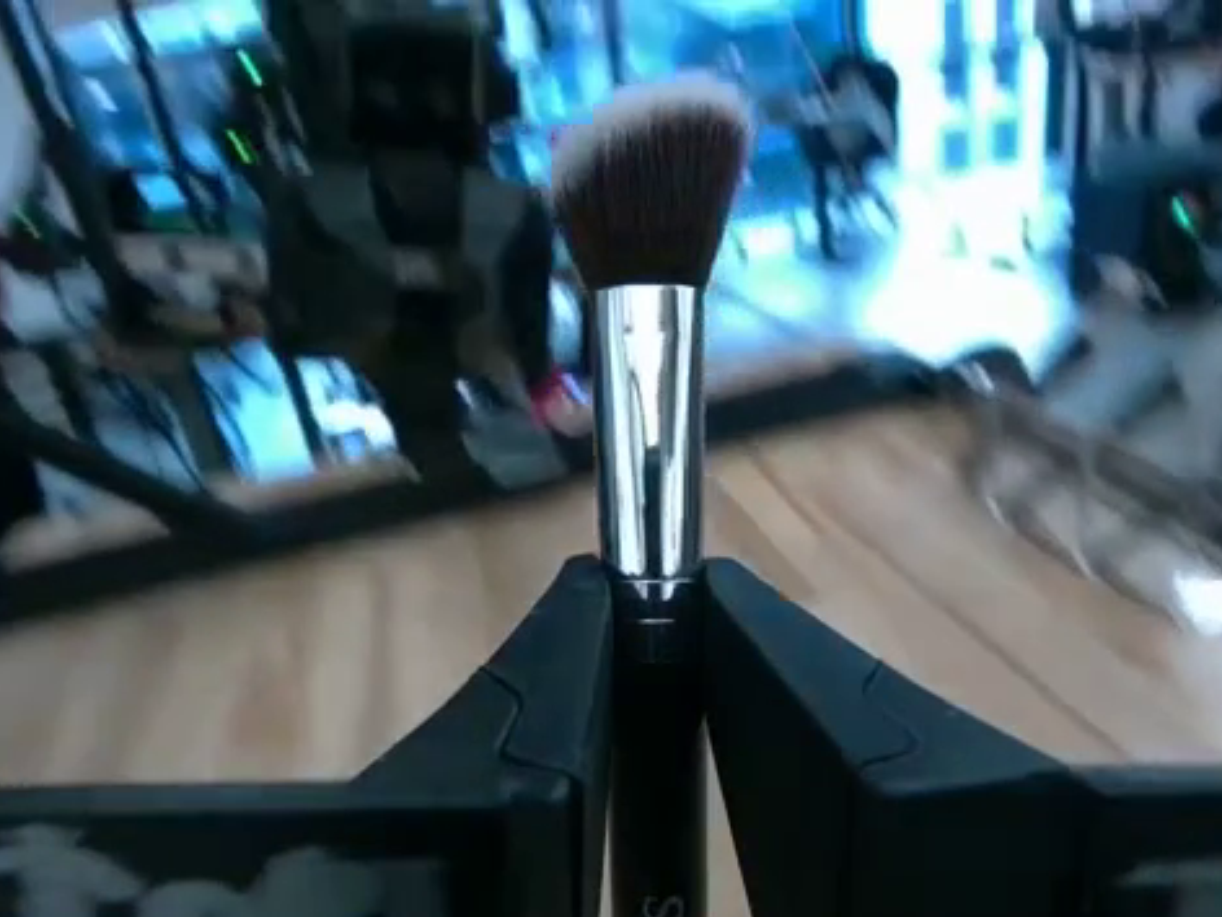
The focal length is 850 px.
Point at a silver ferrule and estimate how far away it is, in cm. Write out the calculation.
Pixel: (648, 389)
Endpoints: (649, 286), (649, 602)
Size in the image = 602 - 286 = 316 px
Physical size ≈ 3.6 cm
Depth = focal length · physical size / size in the image = 850 · 3.6 / 316 = 9.7 cm
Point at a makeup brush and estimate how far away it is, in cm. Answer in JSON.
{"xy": [653, 159], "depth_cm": 9.6}
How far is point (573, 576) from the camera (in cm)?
10.0
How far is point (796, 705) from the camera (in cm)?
7.1
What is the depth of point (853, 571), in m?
0.446
